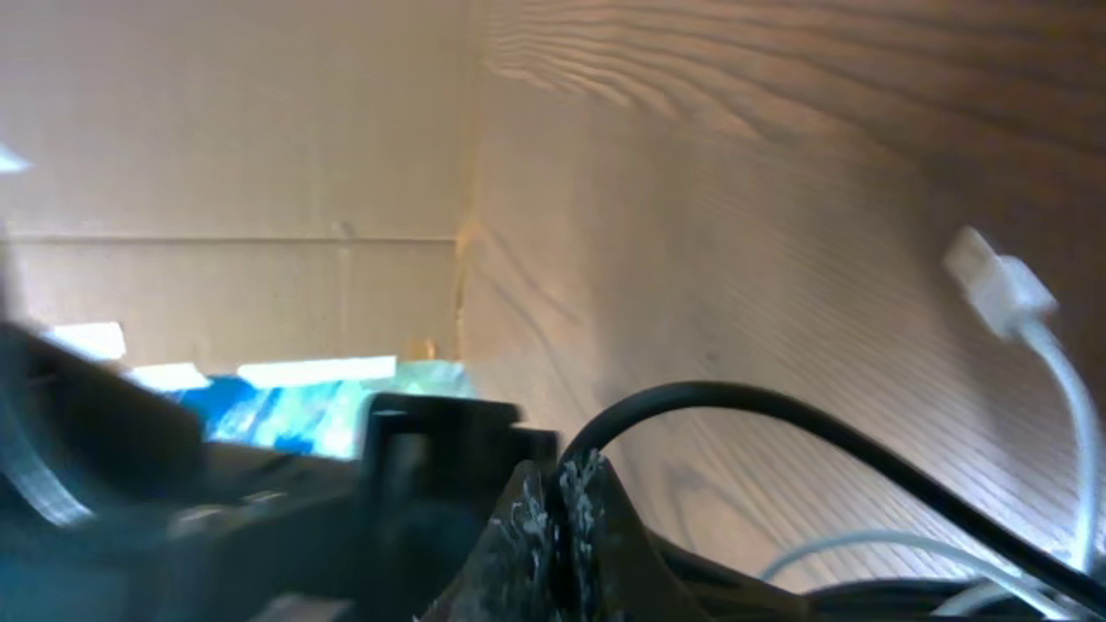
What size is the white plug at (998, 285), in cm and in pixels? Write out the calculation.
True span ≈ 3.4 cm
Opposite edges: (956, 239), (1029, 320)
Span in the image = √((1029 − 956)² + (320 − 239)²) = 109 px
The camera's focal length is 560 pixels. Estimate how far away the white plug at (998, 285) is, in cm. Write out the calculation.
Depth = focal length × true span / span in the image = 560 × 3.4 / 109 = 17.5 cm
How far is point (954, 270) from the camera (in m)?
0.191
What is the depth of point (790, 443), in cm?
26.4
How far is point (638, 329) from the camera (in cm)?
39.1
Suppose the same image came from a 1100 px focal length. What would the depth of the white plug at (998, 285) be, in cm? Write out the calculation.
Depth = focal length × true span / span in the image = 1100 × 3.4 / 109 = 34.3 cm
